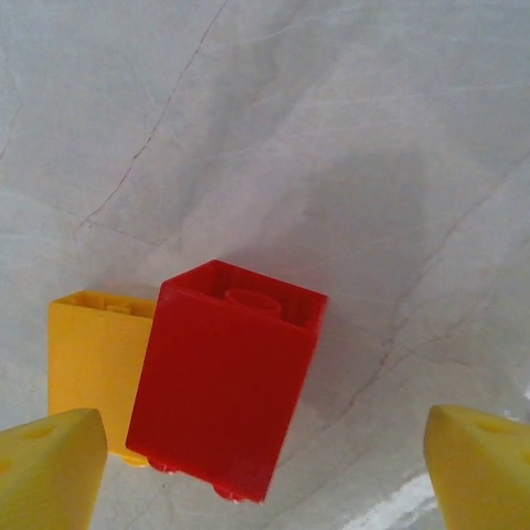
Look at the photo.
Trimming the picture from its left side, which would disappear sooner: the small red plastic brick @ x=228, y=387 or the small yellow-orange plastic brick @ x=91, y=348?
the small yellow-orange plastic brick

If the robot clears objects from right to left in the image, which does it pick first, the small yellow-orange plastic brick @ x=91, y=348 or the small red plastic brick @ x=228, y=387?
the small red plastic brick

